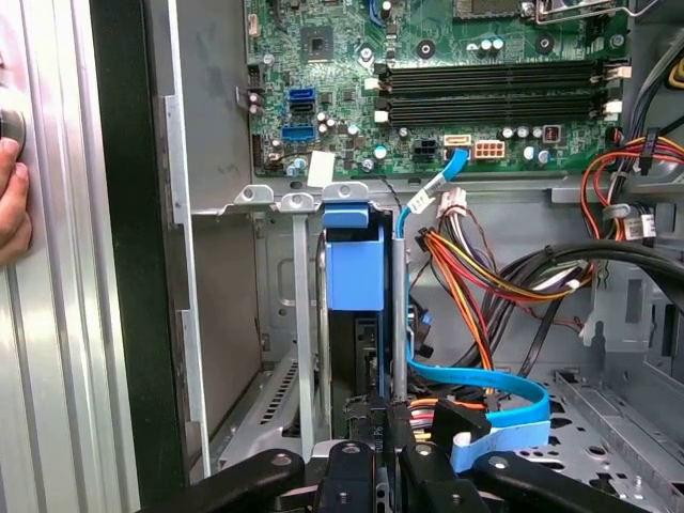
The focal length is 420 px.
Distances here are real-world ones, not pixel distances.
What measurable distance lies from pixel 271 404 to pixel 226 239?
0.334 ft

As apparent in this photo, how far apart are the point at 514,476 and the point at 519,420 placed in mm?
35

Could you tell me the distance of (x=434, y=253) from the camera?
0.259m

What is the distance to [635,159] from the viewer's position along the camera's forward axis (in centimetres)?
26.2

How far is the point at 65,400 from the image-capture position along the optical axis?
360 mm

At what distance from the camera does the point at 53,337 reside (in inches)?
13.88

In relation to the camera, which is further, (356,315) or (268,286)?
(268,286)

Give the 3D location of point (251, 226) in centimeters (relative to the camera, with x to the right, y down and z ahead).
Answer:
(-6.6, -2.6, 31.1)

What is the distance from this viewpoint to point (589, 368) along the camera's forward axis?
12.21 inches

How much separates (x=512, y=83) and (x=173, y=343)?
253 mm

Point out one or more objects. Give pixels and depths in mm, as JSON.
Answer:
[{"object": "disk", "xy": [353, 280], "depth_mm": 160}]

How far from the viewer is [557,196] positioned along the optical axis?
0.288 m

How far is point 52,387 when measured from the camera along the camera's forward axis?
0.359 m

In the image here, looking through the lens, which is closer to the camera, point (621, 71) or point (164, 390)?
point (164, 390)

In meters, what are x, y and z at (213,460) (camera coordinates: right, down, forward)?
(-0.058, 0.090, 0.190)

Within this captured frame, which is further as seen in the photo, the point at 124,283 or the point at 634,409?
the point at 634,409

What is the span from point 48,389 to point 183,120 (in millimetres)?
329

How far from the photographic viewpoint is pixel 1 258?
1.073ft
